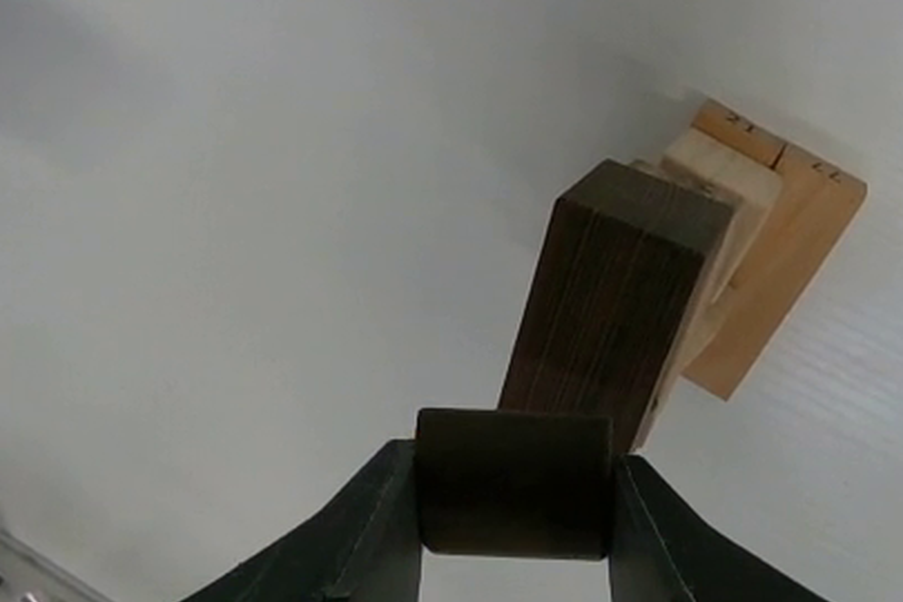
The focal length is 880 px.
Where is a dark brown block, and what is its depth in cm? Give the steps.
Location: (632, 239)
Opposite edges: (535, 275), (679, 331)
Apparent span = √((679 - 535)² + (331 - 275)²) = 155 px
Real span ≈ 3.0 cm
Depth = focal length × real span / apparent span = 880 × 3.0 / 155 = 17.0 cm
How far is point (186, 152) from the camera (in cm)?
32.6
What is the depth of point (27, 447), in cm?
45.4
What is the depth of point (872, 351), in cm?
25.6
